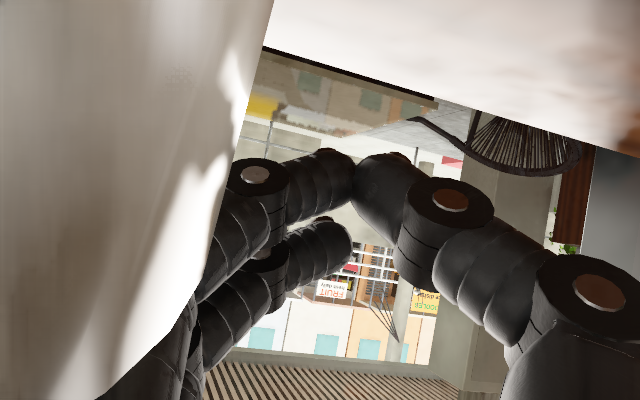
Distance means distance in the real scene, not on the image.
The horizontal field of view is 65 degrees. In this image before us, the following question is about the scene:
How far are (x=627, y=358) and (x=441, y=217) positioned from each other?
41 millimetres

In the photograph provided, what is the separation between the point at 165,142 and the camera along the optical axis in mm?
35

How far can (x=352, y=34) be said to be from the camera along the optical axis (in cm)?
17.7

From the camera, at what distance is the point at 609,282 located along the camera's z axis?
9.2 centimetres

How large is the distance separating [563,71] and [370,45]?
2.69 inches

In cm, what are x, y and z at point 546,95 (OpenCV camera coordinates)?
(9.2, -4.2, 20.3)

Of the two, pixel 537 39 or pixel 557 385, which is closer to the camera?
pixel 557 385

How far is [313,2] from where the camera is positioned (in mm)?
157

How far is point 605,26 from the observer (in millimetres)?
139

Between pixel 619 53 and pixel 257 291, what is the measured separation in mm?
130

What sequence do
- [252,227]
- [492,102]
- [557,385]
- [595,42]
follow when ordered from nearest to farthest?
[557,385], [252,227], [595,42], [492,102]

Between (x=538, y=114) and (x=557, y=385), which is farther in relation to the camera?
(x=538, y=114)

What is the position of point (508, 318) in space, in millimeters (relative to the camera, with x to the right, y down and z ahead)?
(36, 22, 95)

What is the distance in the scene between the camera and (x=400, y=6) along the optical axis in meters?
0.149

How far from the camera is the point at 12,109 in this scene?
0.025 m

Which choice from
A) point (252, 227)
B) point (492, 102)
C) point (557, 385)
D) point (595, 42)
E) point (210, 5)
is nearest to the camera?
point (210, 5)

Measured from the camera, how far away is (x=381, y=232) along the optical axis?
0.121 m

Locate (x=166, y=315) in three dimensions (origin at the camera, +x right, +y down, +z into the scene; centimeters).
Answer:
(-1.6, 1.2, 5.2)

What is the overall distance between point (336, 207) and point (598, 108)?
0.464ft

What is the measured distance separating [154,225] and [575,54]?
0.160m

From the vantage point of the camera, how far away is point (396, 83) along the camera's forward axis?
0.732 ft

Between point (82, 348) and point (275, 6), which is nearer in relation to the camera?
point (82, 348)
